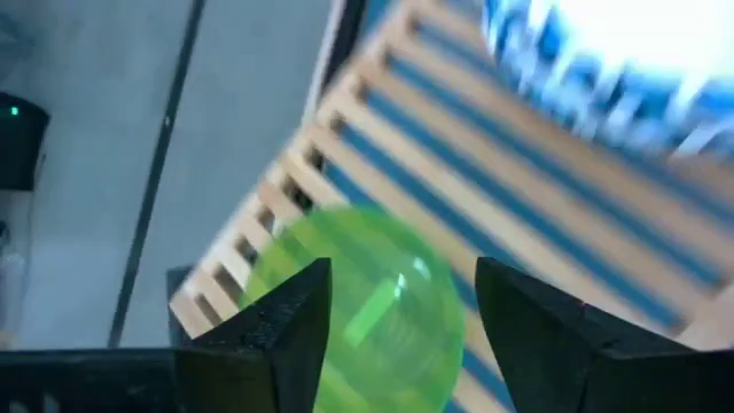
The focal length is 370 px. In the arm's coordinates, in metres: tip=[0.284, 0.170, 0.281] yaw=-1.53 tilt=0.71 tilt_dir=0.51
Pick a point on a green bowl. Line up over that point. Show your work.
Green bowl: pixel (366, 301)
Where the gripper would land: (459, 292)
Offset right in the picture: about -0.054 m
Offset up in the picture: about -0.004 m
Picture right, in the arm's axes = (cos(yaw), sin(yaw)) = (cos(-1.53), sin(-1.53)) = (0.041, -0.999)
Picture up, in the arm's axes = (-sin(yaw), cos(yaw)) = (0.999, 0.041)
Move = offset right * picture right + offset up * picture up = -0.054 * (0.041, -0.999) + (-0.004) * (0.999, 0.041) = (-0.006, 0.054) m
Target = tip + move = (0.284, 0.170) + (-0.006, 0.054) = (0.278, 0.224) m
Distance to move = sqrt((-0.006)^2 + 0.054^2) = 0.054 m
Already lined up (within 0.02 m)? 0.054 >= 0.02, so no
